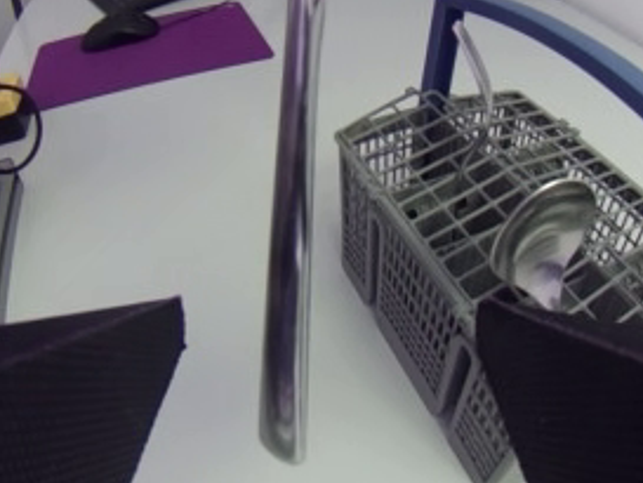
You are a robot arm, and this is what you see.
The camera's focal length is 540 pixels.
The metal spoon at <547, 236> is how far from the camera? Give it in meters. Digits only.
0.170
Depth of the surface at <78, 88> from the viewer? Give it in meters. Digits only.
0.639
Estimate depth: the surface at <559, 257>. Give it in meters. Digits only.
0.179
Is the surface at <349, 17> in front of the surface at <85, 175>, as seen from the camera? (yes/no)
No.
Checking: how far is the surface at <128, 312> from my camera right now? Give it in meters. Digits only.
0.087
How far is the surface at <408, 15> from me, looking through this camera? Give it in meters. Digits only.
0.777
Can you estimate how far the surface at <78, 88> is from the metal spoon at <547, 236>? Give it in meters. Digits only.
0.647
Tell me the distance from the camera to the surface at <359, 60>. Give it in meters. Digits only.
0.665
